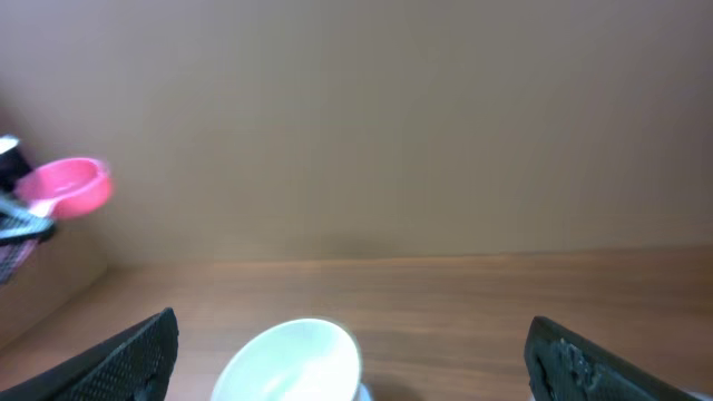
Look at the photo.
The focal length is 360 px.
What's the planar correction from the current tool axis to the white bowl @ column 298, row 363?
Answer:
Left: 0.072 metres, then down: 0.312 metres.
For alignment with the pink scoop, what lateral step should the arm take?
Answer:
Left: 0.307 metres.
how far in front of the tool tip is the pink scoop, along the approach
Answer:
0.275 metres.
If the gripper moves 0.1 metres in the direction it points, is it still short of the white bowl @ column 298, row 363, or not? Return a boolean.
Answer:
True
